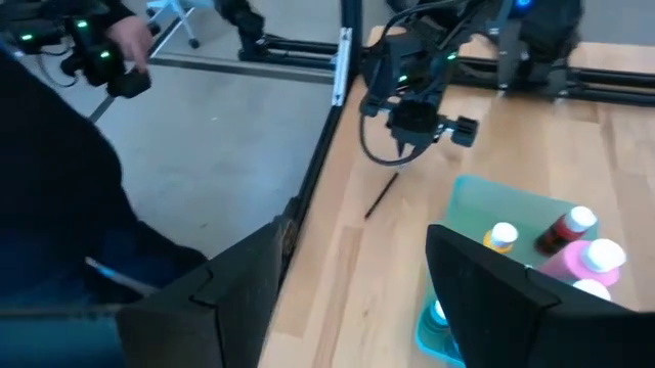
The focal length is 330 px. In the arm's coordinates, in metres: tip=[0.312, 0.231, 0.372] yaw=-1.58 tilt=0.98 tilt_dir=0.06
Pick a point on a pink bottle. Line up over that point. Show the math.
Pink bottle: at (590, 260)
Spot straight below the gripper: below the image
Error right in the image ≈ 0.224 m
Error up in the image ≈ 0.075 m
Image right, in the arm's axes = (cos(yaw), sin(yaw)) = (cos(-1.58), sin(-1.58)) = (-0.009, -1.000)
Image up, in the arm's axes = (-sin(yaw), cos(yaw)) = (1.000, -0.009)
Move = error right × image right + error up × image up = 0.224 × (-0.009, -1.000) + 0.075 × (1.000, -0.009) = (0.073, -0.225) m
Goal = tip + move = (0.312, 0.231) + (0.073, -0.225) = (0.385, 0.006) m
Distance to move = √(0.073² + (-0.225)²) = 0.237 m
Already lined up (within 0.02 m)? 0.237 ≥ 0.02, so no
